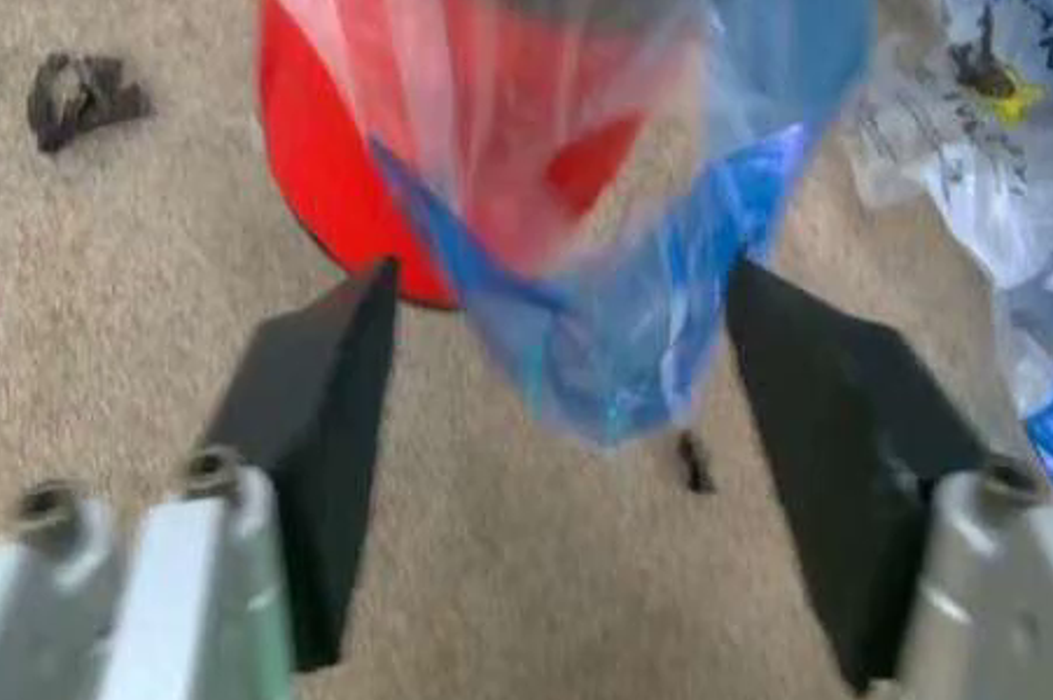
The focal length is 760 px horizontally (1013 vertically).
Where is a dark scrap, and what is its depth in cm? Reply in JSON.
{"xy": [75, 96], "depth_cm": 46.1}
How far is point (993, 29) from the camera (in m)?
0.620
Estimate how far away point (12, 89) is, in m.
0.458
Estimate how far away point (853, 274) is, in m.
0.563
